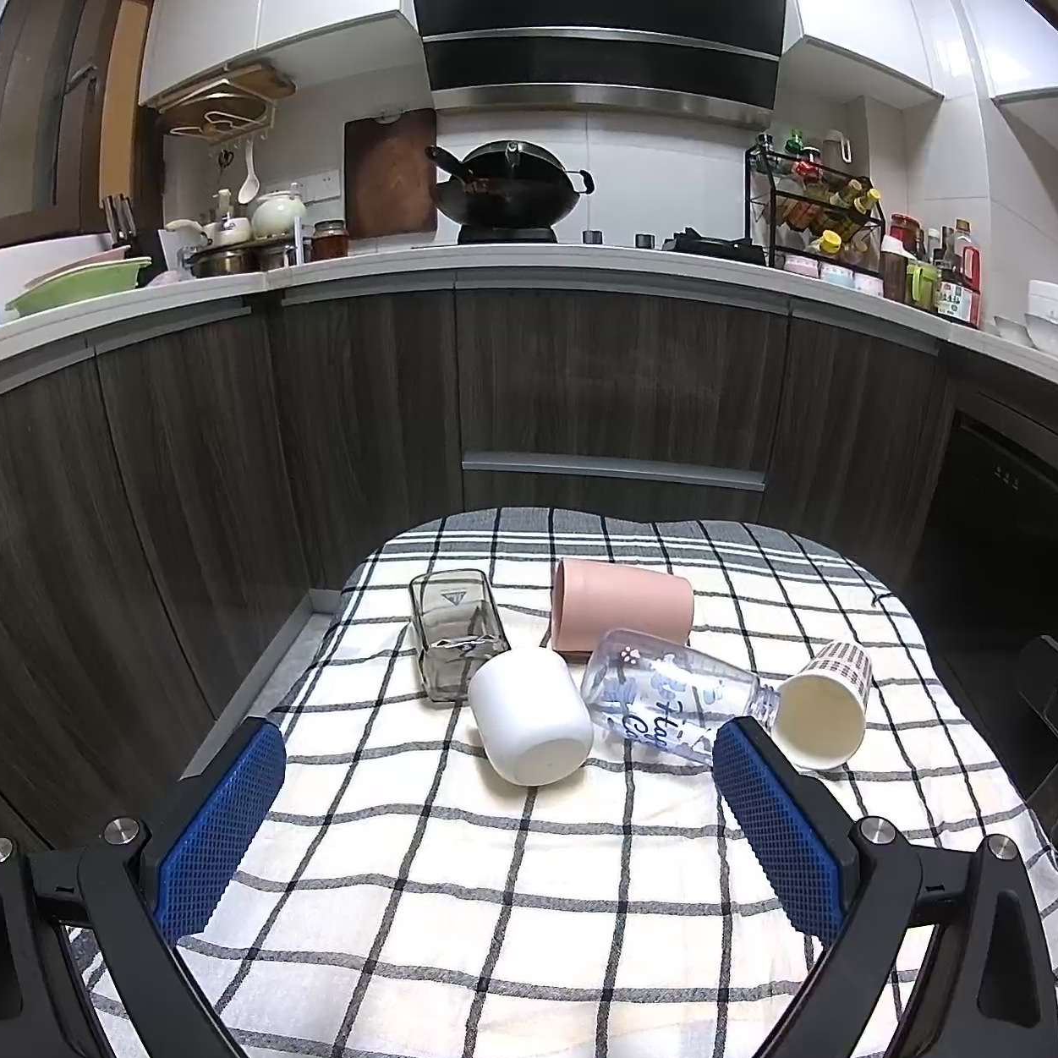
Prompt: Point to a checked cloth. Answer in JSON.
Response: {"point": [505, 887]}

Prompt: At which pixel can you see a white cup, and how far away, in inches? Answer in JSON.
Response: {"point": [529, 718], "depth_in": 11.0}

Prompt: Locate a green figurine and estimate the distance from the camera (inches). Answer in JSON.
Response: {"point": null, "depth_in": null}

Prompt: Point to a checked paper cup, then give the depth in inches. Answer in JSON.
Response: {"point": [827, 706], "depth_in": 11.1}

